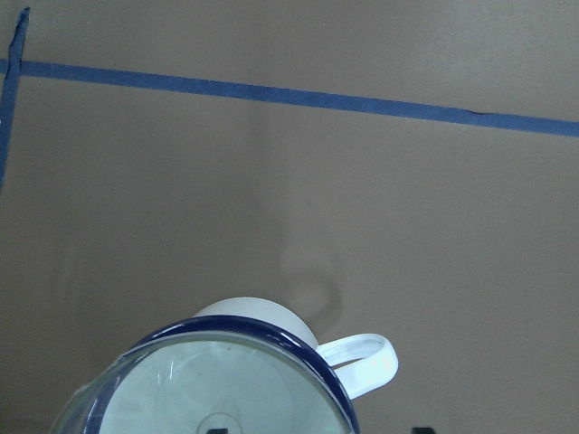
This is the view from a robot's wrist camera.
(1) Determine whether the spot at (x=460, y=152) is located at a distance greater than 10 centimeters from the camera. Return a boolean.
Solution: true
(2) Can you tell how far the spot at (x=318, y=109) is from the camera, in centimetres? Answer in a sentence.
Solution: I'd estimate 27.0 centimeters.
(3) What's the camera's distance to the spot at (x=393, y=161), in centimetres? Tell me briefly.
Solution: Looks like 26.9 centimeters.
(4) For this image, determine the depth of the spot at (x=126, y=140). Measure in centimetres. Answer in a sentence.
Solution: The camera is 26.9 centimeters from the spot at (x=126, y=140).
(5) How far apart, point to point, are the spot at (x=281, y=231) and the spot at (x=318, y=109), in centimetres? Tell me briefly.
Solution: About 8.2 centimeters, straight-line.
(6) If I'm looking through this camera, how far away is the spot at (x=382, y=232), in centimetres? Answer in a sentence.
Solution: The spot at (x=382, y=232) sits about 26.8 centimeters away.
